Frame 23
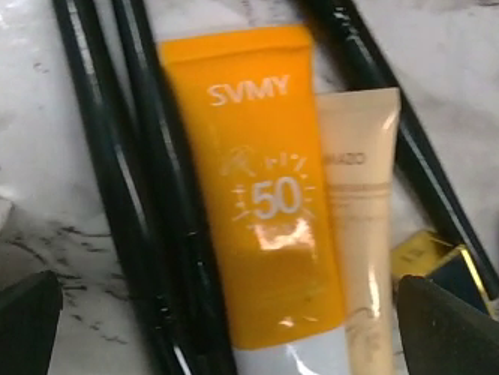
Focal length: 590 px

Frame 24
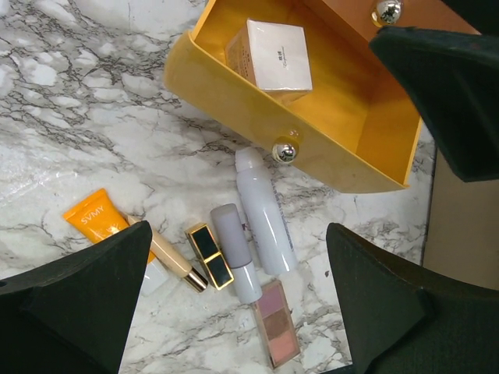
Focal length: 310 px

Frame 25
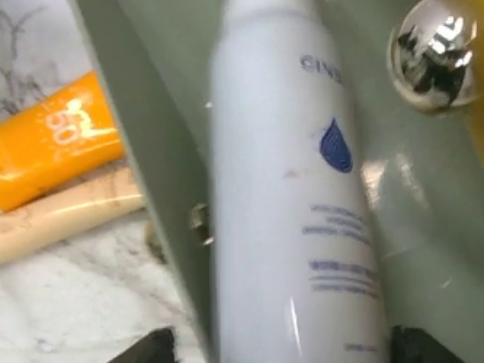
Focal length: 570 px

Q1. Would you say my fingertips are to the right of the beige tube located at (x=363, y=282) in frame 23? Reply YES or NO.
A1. NO.

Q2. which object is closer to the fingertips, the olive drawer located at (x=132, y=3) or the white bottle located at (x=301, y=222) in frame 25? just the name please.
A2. The white bottle.

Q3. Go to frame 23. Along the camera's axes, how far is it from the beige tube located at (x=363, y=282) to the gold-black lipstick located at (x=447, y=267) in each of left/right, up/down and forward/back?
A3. Right by 1.1in, up by 0.2in, forward by 0.1in.

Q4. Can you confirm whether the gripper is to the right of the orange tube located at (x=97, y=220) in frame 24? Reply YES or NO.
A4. YES.

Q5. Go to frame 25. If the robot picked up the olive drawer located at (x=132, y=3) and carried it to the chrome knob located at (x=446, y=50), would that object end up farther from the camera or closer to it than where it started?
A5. Closer.

